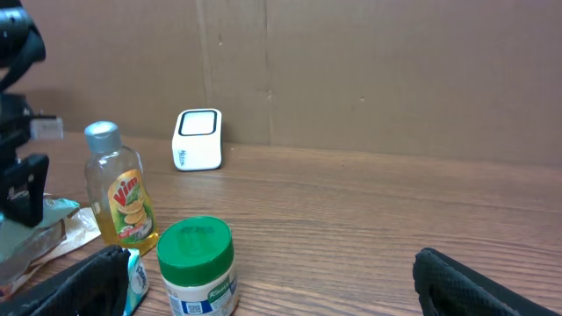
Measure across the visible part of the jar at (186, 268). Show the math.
Physical size ≈ 5.9 cm
Edges: (162, 272), (233, 263)
Size in pixels = √((233 - 162)² + (272 - 263)²) = 72 px
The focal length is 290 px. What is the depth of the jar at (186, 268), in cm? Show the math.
Depth = focal length × physical size / size in pixels = 290 × 5.9 / 72 = 23.8 cm
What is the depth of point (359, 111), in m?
0.58
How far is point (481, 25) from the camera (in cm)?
47.1
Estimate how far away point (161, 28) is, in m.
0.61
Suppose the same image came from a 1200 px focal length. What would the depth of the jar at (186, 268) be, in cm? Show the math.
Depth = focal length × physical size / size in pixels = 1200 × 5.9 / 72 = 98.3 cm
